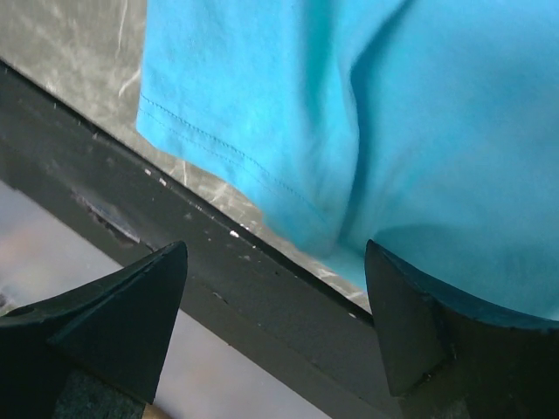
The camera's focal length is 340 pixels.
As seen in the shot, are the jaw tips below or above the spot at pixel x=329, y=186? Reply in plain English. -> In the shot, the jaw tips are below the spot at pixel x=329, y=186.
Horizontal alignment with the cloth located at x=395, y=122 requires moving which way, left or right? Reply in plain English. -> The cloth located at x=395, y=122 is positioned to the gripper's right.
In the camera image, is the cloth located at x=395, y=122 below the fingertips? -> No.
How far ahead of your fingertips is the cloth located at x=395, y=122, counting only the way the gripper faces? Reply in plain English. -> In the pointing direction, the distance still to close between the jaws and the cloth located at x=395, y=122 is 1.8 centimeters.
